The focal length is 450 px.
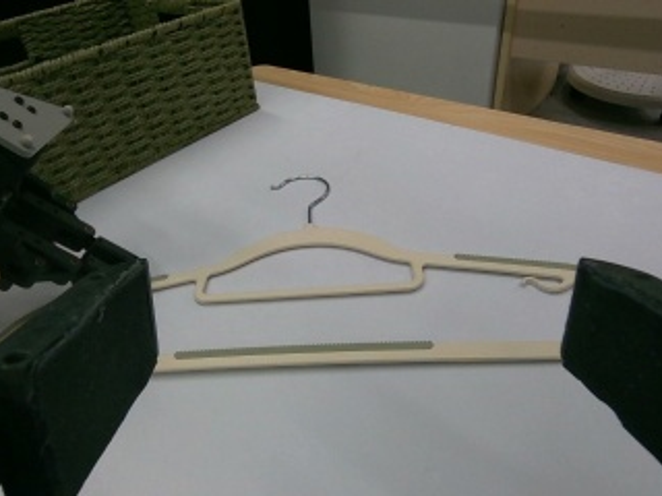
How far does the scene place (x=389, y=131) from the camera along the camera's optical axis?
18.07 inches

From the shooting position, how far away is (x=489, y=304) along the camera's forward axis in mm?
275

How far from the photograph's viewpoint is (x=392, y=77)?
1624 mm

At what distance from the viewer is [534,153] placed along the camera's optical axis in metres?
0.400

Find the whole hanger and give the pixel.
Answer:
(315, 242)

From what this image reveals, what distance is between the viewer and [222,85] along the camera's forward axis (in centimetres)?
48.7

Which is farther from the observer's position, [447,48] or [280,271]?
[447,48]

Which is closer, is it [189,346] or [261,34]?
[189,346]

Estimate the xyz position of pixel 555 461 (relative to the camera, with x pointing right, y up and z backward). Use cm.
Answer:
(10.0, -9.6, -20.2)

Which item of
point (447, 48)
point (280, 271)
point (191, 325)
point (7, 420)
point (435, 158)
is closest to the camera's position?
point (7, 420)

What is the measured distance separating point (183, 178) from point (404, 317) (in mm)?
267

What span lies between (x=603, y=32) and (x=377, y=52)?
692 millimetres

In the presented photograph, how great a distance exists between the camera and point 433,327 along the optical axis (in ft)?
0.873

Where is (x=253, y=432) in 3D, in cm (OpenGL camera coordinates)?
(-3.9, -9.4, -22.5)

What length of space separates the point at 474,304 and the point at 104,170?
35.7 centimetres

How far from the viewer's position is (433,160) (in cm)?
40.9

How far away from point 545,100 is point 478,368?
73.08 inches

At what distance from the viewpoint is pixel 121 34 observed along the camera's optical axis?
24.34 inches
